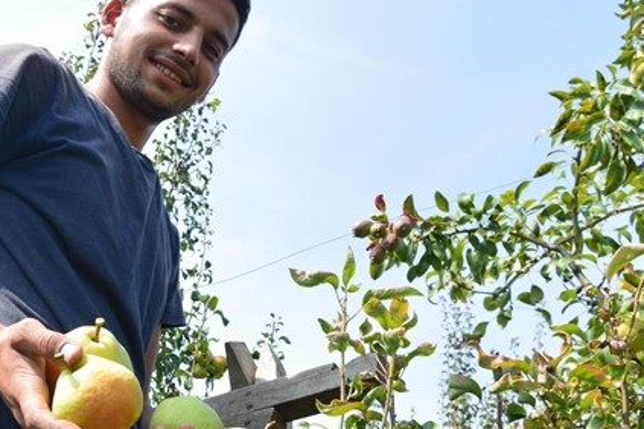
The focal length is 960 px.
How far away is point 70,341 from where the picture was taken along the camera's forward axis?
114cm

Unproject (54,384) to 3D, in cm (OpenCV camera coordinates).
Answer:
(-34, 21, 119)

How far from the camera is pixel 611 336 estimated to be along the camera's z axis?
1591mm

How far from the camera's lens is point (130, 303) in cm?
150

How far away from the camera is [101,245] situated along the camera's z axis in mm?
1457

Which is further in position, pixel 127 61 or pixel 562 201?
pixel 562 201

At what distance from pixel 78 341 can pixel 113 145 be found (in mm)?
506

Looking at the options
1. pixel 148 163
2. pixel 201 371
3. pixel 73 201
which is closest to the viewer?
pixel 73 201

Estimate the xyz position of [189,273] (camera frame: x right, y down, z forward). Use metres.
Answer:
(-0.66, 0.29, 4.79)

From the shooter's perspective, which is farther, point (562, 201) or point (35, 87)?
point (562, 201)

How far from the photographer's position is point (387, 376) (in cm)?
161

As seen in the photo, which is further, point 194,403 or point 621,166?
point 621,166

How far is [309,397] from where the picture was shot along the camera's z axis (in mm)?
2431

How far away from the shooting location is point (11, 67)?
142 centimetres

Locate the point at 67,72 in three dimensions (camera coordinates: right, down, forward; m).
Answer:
(-0.43, -0.24, 1.59)

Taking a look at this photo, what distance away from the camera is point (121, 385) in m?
1.17

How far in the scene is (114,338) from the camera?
1.34 metres

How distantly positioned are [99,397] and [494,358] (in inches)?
27.0

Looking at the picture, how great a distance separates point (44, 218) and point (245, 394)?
1.23m

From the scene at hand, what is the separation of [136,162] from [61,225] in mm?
290

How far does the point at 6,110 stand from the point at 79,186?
172 mm

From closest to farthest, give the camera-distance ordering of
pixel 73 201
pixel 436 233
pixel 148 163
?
pixel 73 201 → pixel 148 163 → pixel 436 233

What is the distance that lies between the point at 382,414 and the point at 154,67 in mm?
763
